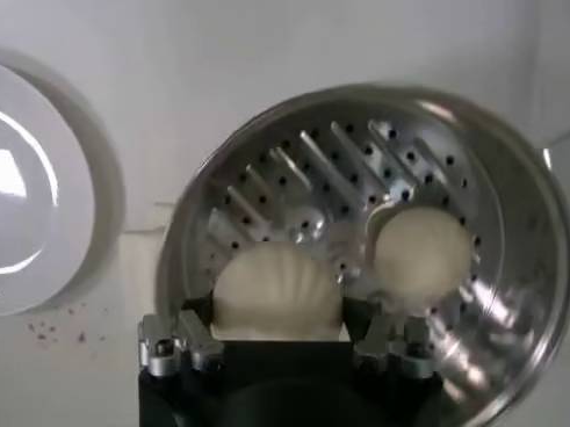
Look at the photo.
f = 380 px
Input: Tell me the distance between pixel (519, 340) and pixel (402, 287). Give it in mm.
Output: They're about 106 mm apart.
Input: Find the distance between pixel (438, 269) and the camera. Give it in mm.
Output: Maybe 300 mm.
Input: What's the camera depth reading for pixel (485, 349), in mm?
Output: Its depth is about 343 mm.
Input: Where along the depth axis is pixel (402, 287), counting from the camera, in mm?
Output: 311 mm.
